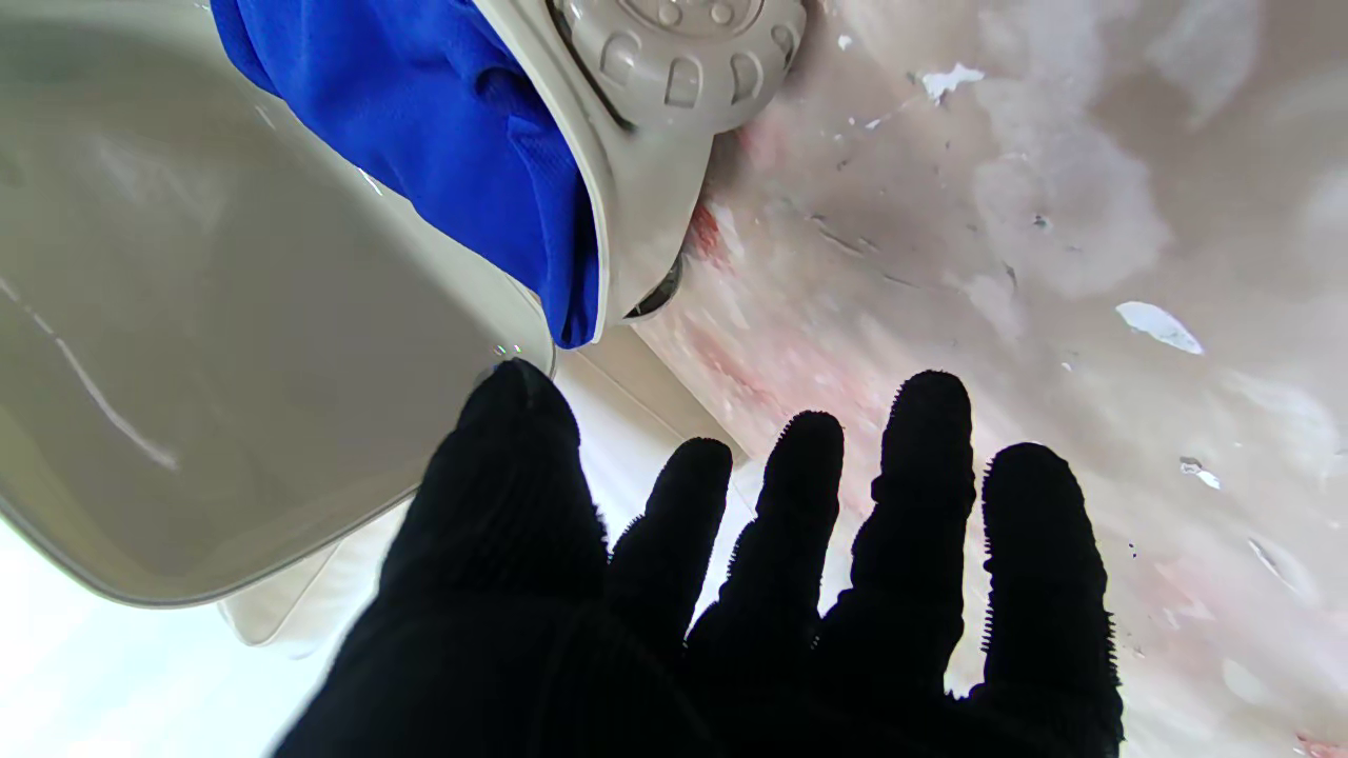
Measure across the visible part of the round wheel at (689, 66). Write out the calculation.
Real span ≈ 4.8 cm
Endpoints: (585, 66), (788, 66)
Span in the image = 788 - 585 = 203 px
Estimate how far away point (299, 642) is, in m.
0.44
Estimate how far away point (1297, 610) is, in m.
0.15
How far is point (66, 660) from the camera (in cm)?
42.8
